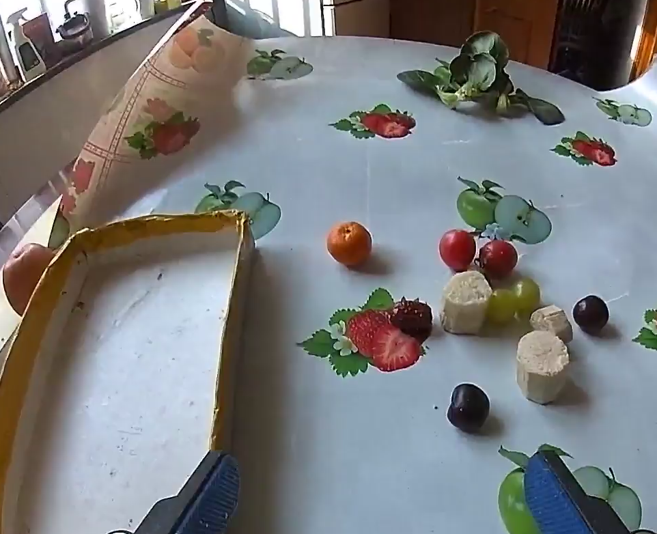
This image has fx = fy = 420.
**Question:** I'm trying to tell which is farther from the camera, the spot at <543, 72> or the spot at <421, 315>.
**Answer:** the spot at <543, 72>

**Question:** Let me know how far beyond the spot at <127, 168> the spot at <380, 33> sits along the viewing direction. Give it in centimetres.
**Answer:** about 130.2 cm

**Question:** depth of the spot at <612, 354>
Give it in centimetres.
**Answer:** about 25.1 cm

**Question:** Distance of the spot at <631, 183> relative to the spot at <380, 33> in centimetres?
**Answer:** about 169.6 cm

**Question:** From where this photo was taken, how far away is the spot at <483, 46> in centimetres?
**Answer:** about 49.1 cm

**Question:** Along the viewing direction, how far away is the spot at <631, 183> in centimetres?
**Answer:** about 39.1 cm

